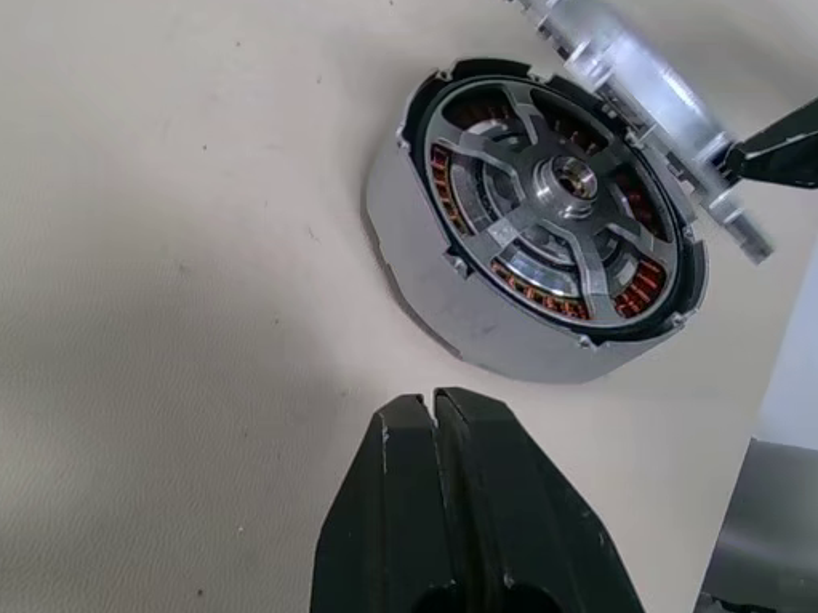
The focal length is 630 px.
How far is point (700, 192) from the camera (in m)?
0.128
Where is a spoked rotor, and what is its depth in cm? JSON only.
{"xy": [554, 189], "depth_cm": 15.5}
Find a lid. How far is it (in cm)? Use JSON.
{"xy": [628, 77], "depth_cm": 12.3}
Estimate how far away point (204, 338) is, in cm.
12.6
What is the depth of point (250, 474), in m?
0.119
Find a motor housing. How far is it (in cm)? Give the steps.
Location: (442, 290)
Edge pixels: (410, 98), (640, 354)
Apparent span = √((640 − 410)² + (354 − 98)²) = 344 px
Physical span ≈ 8.3 cm
Depth = focal length × physical span / apparent span = 630 × 8.3 / 344 = 15.2 cm
